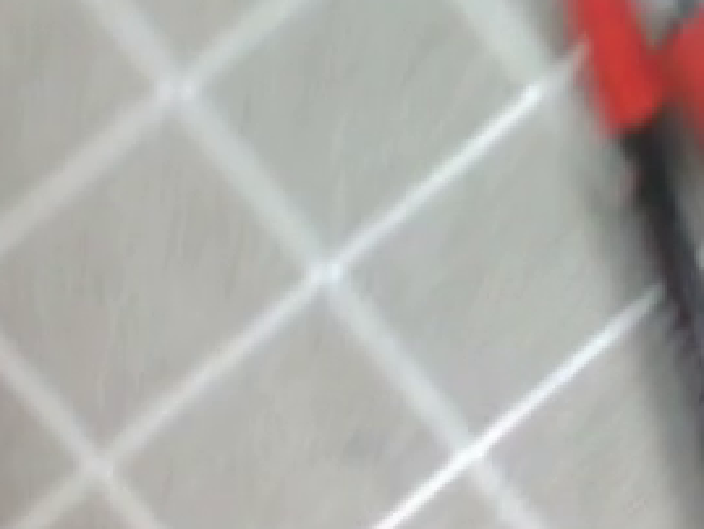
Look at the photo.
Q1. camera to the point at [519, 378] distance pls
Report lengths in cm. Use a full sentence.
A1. Looking through the camera, the point at [519, 378] is about 26.9 centimeters away.

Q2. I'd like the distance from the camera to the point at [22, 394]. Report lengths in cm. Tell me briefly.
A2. The point at [22, 394] is at a depth of 27.3 centimeters.

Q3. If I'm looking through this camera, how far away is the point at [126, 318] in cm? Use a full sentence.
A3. The range from the camera to the point at [126, 318] is 27.1 centimeters.

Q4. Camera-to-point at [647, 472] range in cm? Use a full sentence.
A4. Judging by eye, the point at [647, 472] is 26.8 centimeters from the camera.

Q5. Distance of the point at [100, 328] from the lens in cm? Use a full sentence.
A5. Looking through the camera, the point at [100, 328] is about 27.1 centimeters away.

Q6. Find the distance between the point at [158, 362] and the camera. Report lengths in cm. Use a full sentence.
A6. The estimated depth of the point at [158, 362] from the camera is 27.1 centimeters.

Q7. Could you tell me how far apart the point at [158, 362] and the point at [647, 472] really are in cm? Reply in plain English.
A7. Straight-line distance, the point at [158, 362] to the point at [647, 472]: 8.4 centimeters.

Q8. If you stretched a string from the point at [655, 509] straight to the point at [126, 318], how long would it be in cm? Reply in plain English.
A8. Straight-line distance, the point at [655, 509] to the point at [126, 318]: 9.5 centimeters.

